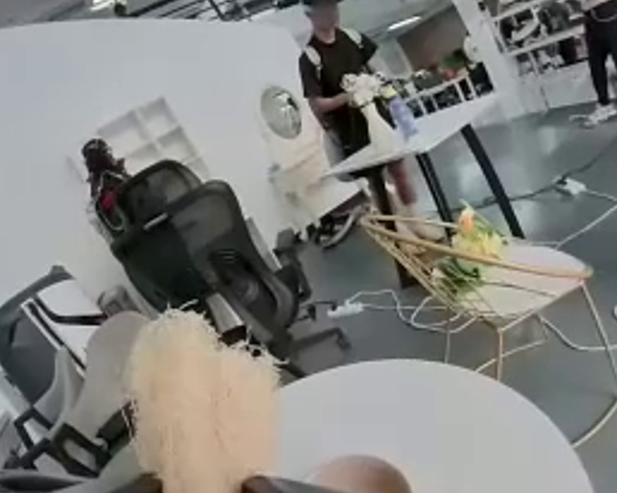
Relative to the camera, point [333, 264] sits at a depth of 2.779 meters.
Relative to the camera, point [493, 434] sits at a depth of 0.323 meters.
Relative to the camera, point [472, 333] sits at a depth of 1.443 meters.
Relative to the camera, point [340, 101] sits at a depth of 2.012 meters.
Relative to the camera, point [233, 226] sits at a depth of 1.233 meters.
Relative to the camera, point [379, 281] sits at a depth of 2.219 meters.
